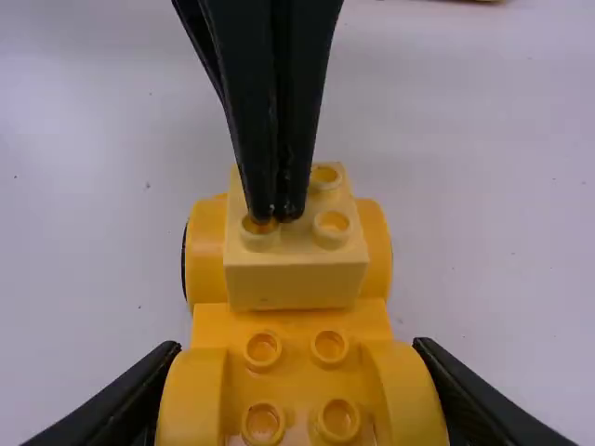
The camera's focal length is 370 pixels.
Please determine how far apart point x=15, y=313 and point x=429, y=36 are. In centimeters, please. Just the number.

28.6

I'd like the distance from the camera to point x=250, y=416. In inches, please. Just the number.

3.0

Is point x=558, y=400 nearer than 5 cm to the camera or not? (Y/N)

N

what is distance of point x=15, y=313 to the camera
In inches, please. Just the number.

4.4

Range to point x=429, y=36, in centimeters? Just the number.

26.0

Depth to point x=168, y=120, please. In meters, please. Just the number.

0.178

